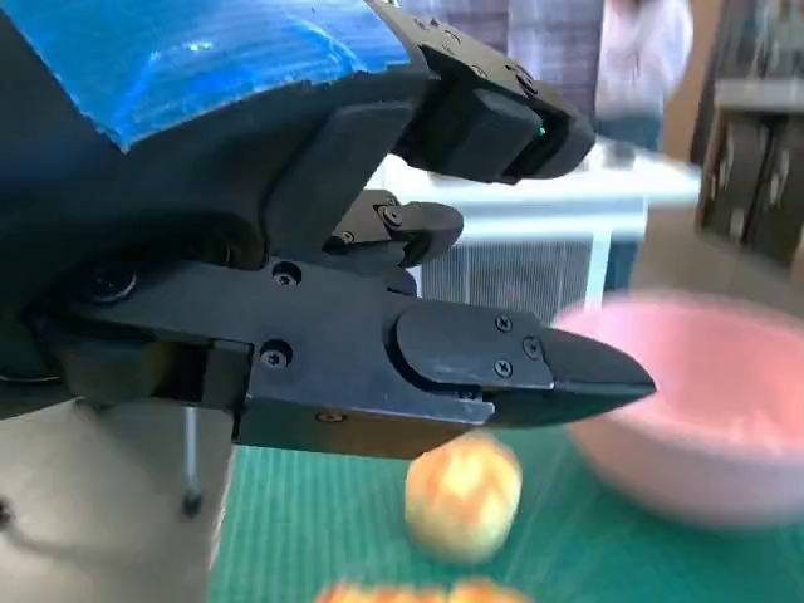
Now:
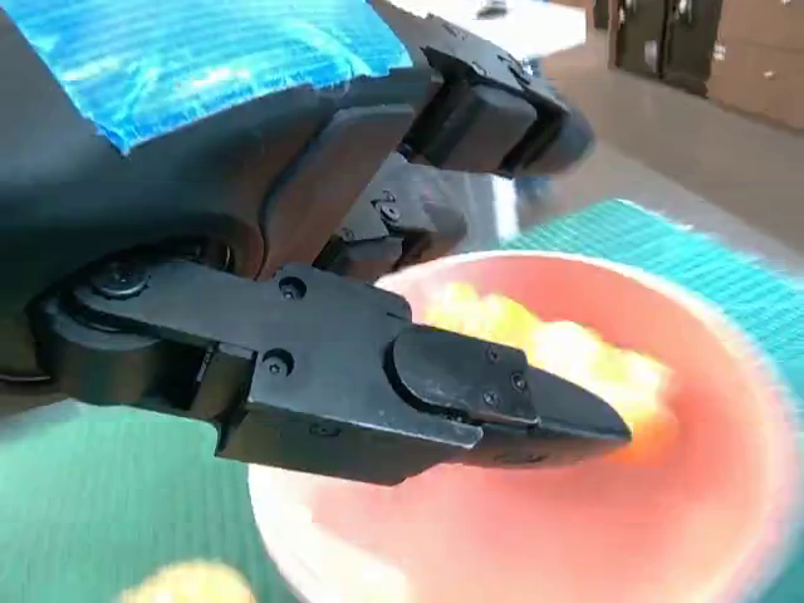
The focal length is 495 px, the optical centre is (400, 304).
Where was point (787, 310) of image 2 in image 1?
out of view
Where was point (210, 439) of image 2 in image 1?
hidden
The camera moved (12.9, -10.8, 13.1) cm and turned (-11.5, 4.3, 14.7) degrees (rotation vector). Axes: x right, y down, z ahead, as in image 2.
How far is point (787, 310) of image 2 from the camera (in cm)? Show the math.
Match in image 1: out of view, so can't triangulate
Depth by eye ≈ 31.9 cm
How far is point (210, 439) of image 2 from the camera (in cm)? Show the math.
Match in image 1: hidden, so can't triangulate
Depth by eye ≈ 33.4 cm
